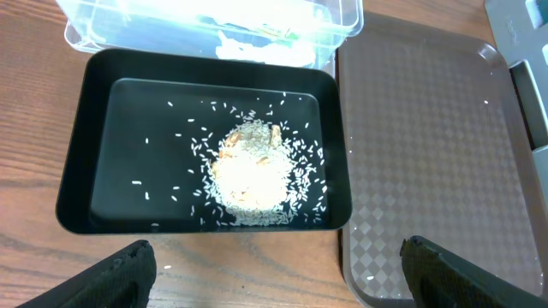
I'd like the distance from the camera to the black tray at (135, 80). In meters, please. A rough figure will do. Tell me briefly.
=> The black tray at (135, 80) appears at a camera distance of 0.32 meters.
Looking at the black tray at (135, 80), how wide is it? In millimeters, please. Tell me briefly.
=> The width across the black tray at (135, 80) works out to 187 millimeters.
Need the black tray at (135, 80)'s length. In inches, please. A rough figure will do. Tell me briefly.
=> End to end, the black tray at (135, 80) spans about 11 inches.
